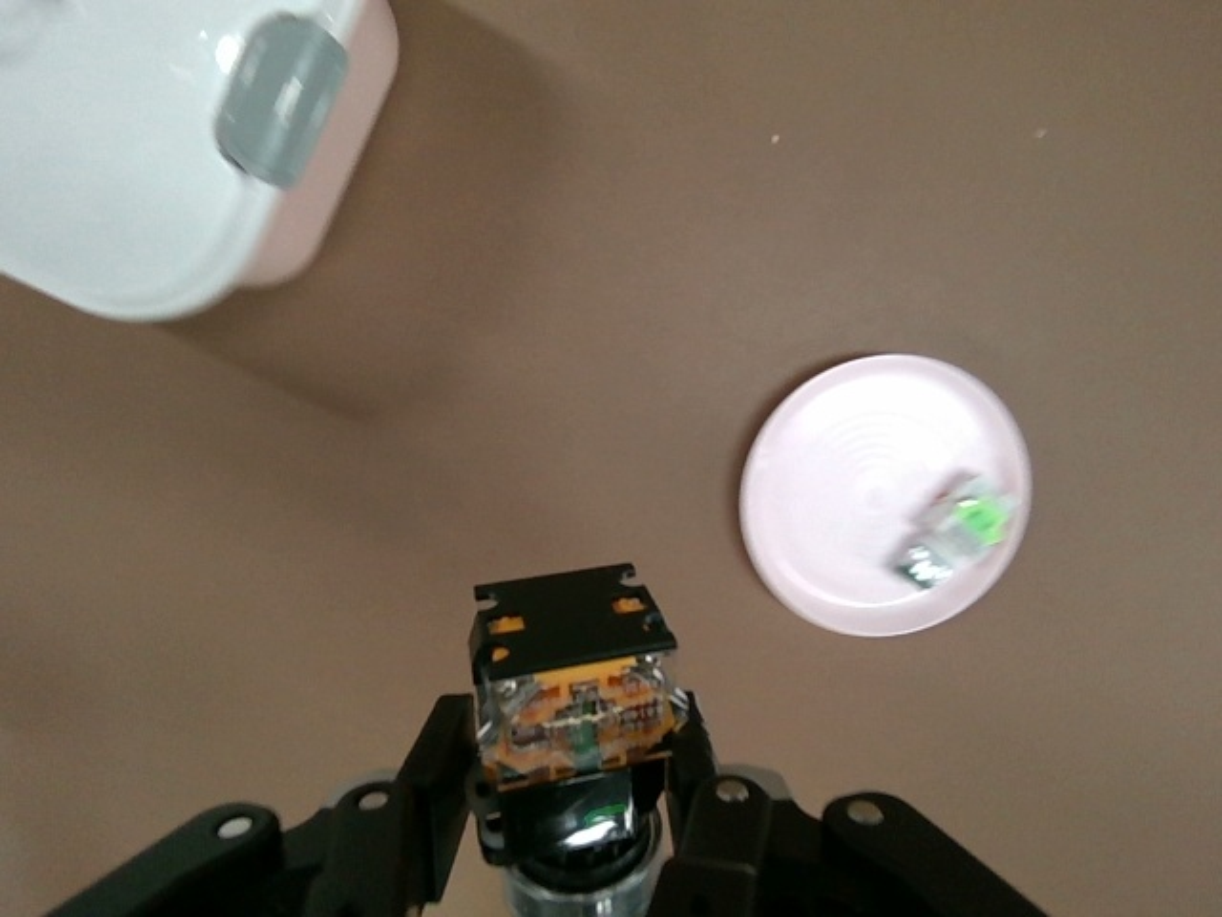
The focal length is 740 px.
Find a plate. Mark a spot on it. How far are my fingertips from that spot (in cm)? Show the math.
Where the fingertips would meet: at (566, 730), depth ≈ 16.4 cm
Plate: at (860, 449), depth ≈ 48.2 cm
Ahead = object depth - fingertip depth = 48.2 - 16.4 = 31.8 cm
Right of the fingertips ≈ 17.1 cm
Down from the fingertips ≈ -6.7 cm
Straight-line distance = sqrt(ahead^2 + right^2 + down^2) = sqrt(31.8^2 + 17.1^2 + (-6.7)^2) = 36.7 cm
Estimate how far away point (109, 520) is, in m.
0.488
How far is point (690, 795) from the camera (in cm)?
12.0
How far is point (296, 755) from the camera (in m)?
0.514
